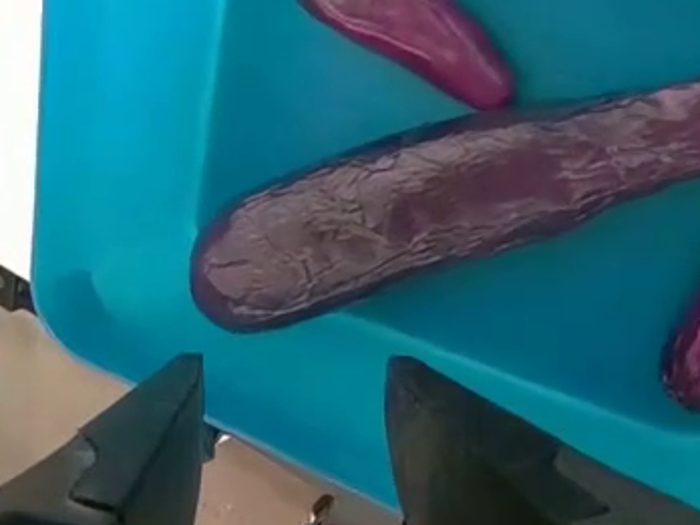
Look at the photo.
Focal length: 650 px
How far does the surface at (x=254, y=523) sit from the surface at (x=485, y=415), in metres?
1.433 metres
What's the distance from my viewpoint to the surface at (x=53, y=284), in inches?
6.6 inches
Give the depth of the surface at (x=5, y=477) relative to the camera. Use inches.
66.1 inches
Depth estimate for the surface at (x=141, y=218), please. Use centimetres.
19.4 centimetres
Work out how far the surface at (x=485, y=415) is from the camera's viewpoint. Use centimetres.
8.6 centimetres
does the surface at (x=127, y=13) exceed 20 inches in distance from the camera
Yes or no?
no
